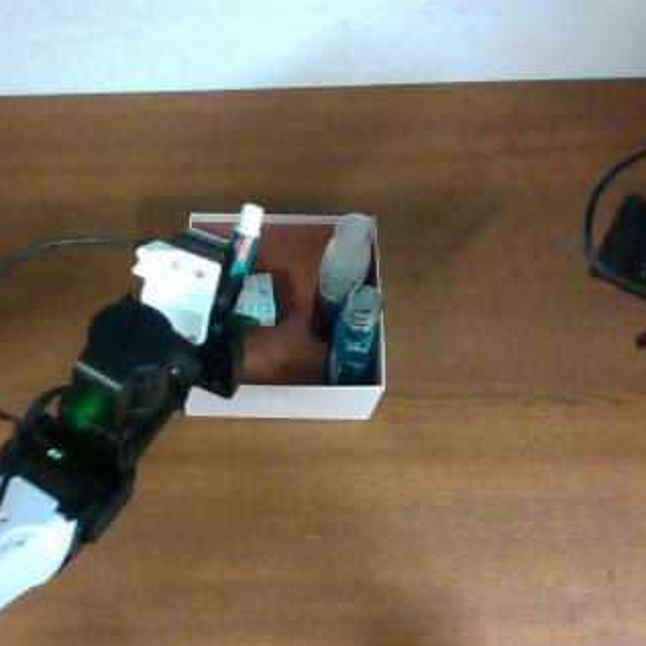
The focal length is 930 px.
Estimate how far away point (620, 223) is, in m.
0.69
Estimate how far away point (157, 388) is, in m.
0.60
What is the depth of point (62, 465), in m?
0.60
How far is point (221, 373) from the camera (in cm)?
70.2
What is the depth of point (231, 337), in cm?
67.3
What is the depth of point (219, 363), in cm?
69.5
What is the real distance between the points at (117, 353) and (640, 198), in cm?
40.5
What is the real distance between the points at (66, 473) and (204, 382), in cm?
16.5
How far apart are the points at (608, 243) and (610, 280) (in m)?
0.03
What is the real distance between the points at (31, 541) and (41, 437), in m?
0.09
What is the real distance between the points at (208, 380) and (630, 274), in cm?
31.7
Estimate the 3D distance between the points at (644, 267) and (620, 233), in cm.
3.5
